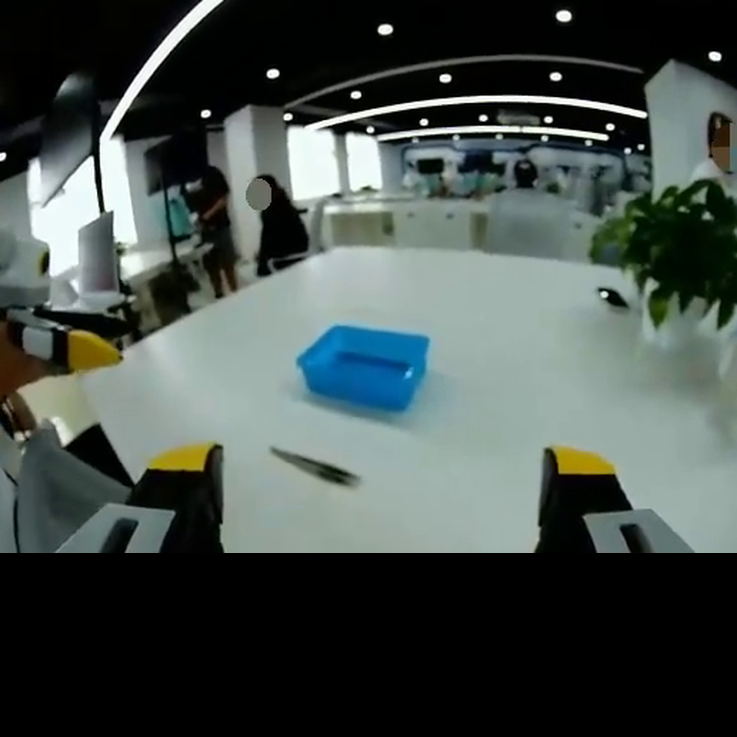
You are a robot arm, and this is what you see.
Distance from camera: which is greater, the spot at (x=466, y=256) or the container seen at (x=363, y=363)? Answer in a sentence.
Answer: My answer is the spot at (x=466, y=256).
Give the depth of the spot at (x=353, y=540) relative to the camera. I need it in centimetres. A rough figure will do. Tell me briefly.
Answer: Depth: 20 centimetres.
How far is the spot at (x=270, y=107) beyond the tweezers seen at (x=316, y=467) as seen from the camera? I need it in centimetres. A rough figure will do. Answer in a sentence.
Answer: The gap is 331 centimetres.
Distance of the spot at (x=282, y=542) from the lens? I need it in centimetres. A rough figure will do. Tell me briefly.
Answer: Maybe 20 centimetres.
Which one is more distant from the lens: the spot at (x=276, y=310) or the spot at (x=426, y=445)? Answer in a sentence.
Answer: I'd go with the spot at (x=276, y=310).
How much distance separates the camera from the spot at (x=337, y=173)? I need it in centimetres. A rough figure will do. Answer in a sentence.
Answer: It's about 561 centimetres away.
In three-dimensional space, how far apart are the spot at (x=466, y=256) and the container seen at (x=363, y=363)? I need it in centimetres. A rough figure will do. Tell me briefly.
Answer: About 71 centimetres apart.
